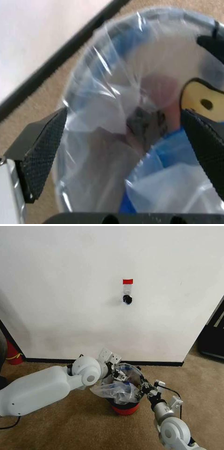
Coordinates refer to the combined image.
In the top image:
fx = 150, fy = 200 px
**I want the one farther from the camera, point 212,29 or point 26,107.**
That's point 26,107.

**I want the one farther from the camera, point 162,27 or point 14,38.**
That's point 14,38.

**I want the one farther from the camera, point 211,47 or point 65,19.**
That's point 65,19.

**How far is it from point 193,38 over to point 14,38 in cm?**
Looks like 36.3 cm.

